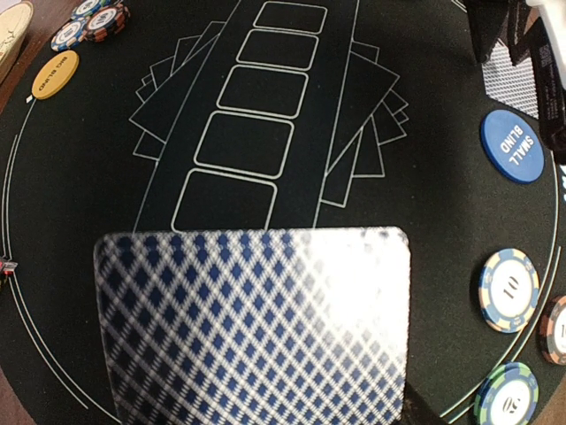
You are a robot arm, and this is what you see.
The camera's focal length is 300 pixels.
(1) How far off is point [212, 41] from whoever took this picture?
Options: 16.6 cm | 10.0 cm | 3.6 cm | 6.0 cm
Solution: 16.6 cm
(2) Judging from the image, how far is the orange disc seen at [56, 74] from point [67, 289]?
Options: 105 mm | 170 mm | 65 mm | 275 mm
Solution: 170 mm
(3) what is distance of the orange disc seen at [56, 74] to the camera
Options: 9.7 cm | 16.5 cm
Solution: 16.5 cm
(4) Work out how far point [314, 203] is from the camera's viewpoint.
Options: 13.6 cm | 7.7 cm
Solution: 13.6 cm
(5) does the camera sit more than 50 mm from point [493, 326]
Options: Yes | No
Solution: Yes
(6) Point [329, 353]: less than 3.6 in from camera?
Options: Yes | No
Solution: Yes
